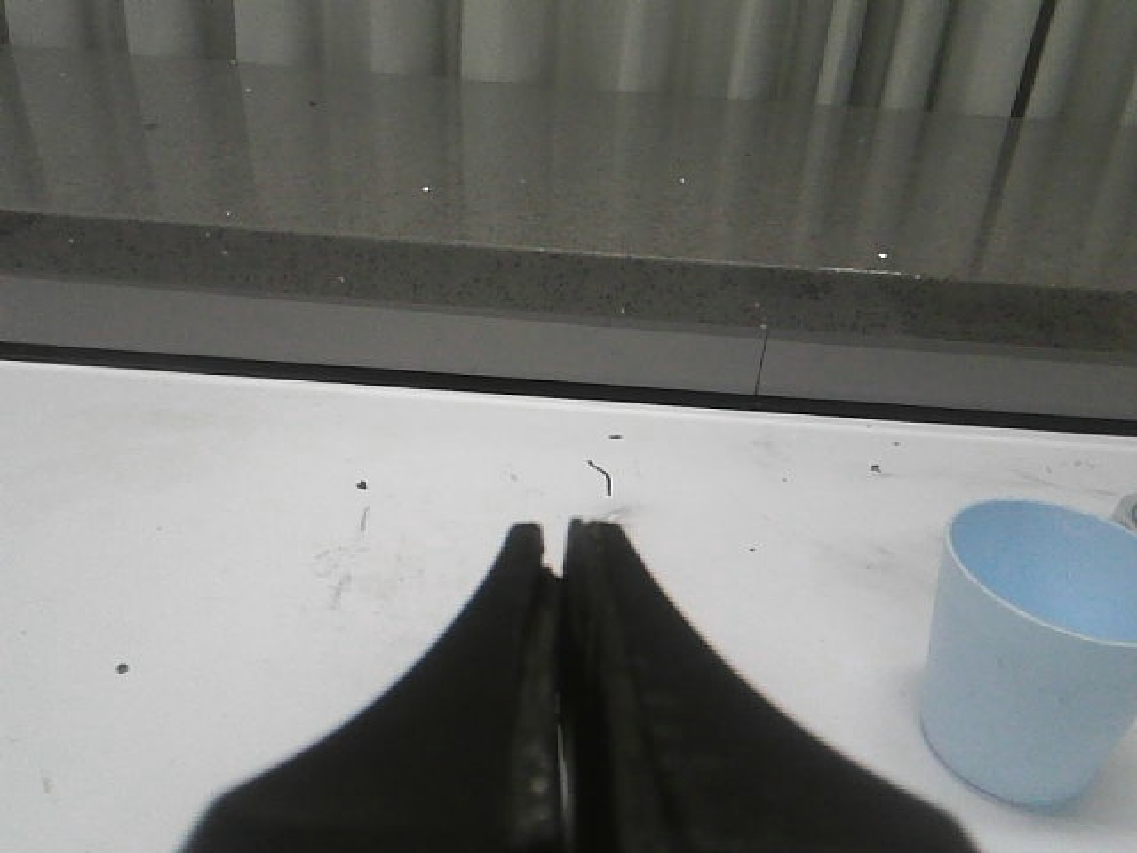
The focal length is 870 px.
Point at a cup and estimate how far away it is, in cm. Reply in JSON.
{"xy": [1034, 649], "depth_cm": 26.7}
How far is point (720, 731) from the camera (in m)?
0.070
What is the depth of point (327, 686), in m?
0.327
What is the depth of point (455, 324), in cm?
53.4
